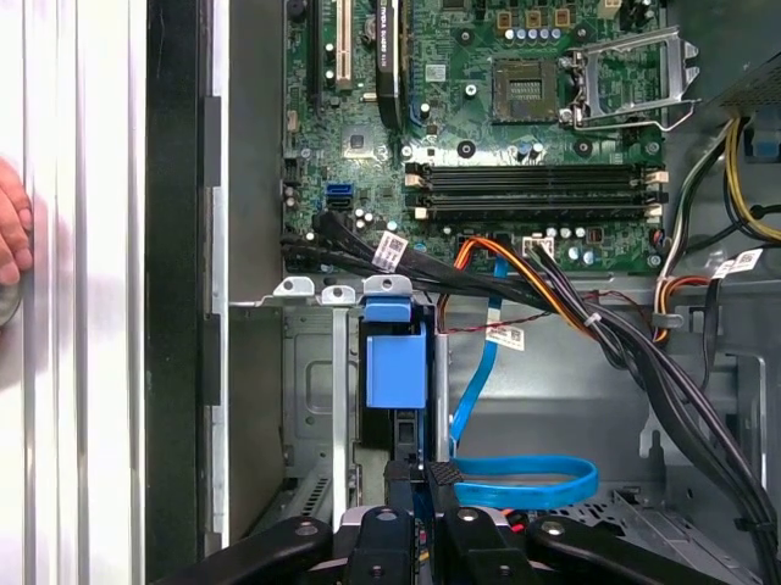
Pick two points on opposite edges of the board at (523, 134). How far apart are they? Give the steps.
True size ≈ 24.3 cm
Endpoints: (286, 131), (661, 137)
Size in pixels = √((661 − 286)² + (137 − 131)²) = 375 px
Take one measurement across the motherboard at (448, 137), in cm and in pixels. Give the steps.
True size ≈ 24.4 cm
Endpoints: (286, 137), (662, 137)
Size in pixels = 662 − 286 = 376 px
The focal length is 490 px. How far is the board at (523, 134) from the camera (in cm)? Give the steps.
Depth = focal length × true size ÷ size in pixels = 490 × 24.3 ÷ 375 = 31.8 cm
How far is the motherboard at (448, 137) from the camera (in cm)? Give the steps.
Depth = focal length × true size ÷ size in pixels = 490 × 24.4 ÷ 376 = 31.8 cm
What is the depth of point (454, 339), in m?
0.331
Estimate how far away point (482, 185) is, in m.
0.306
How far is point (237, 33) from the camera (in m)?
0.212
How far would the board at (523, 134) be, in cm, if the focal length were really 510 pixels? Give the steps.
Depth = focal length × true size ÷ size in pixels = 510 × 24.3 ÷ 375 = 33.0 cm
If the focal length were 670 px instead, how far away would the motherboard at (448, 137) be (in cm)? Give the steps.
Depth = focal length × true size ÷ size in pixels = 670 × 24.4 ÷ 376 = 43.5 cm
